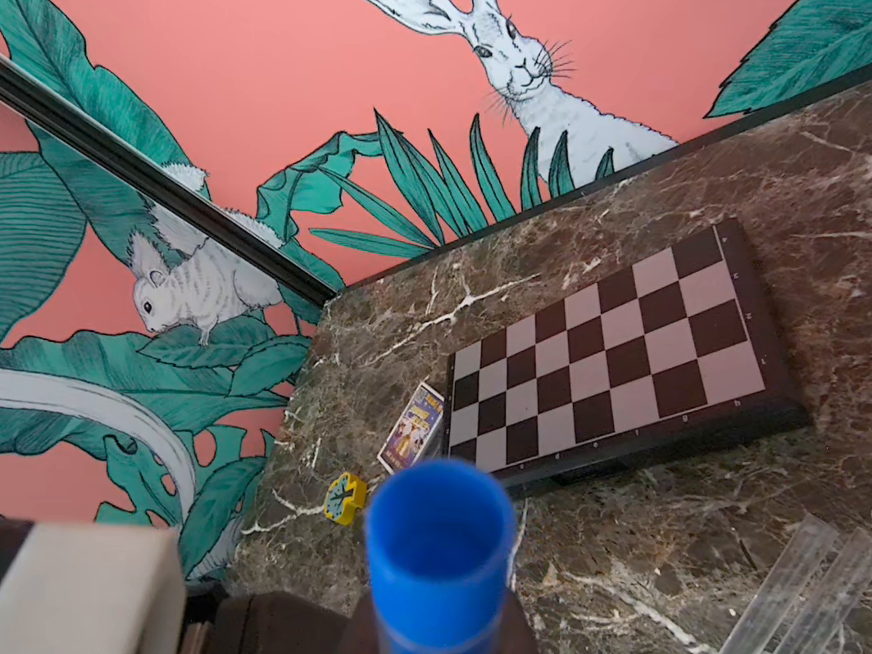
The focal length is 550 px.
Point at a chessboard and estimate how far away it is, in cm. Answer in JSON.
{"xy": [642, 372], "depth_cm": 38.8}
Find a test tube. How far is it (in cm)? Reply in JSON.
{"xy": [811, 542], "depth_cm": 29.0}
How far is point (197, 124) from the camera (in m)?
0.71
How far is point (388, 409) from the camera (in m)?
0.64
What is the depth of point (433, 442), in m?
0.54
